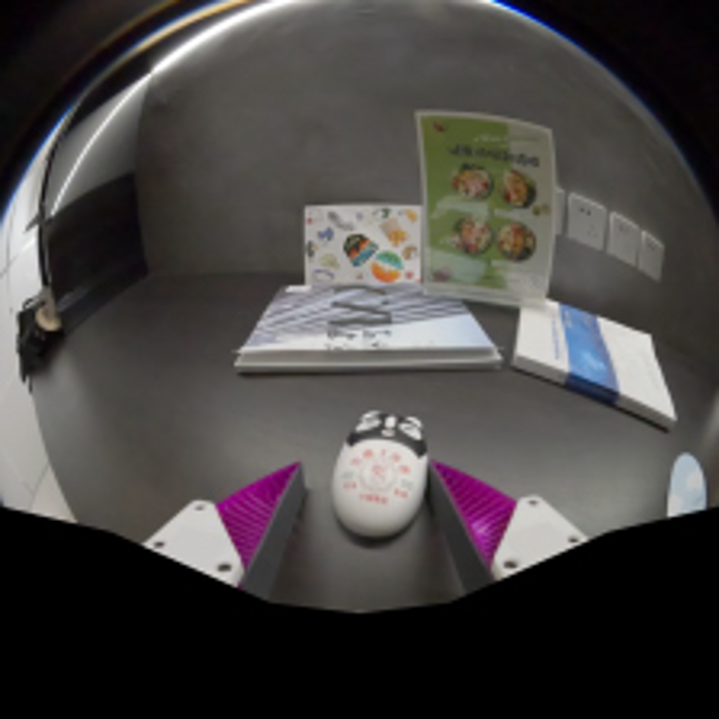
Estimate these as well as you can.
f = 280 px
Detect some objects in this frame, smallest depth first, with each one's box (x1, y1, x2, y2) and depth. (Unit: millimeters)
1. white panda computer mouse: [331, 411, 427, 539]; 143 mm
2. green menu sheet: [417, 112, 555, 305]; 315 mm
3. white book: [234, 286, 501, 372]; 352 mm

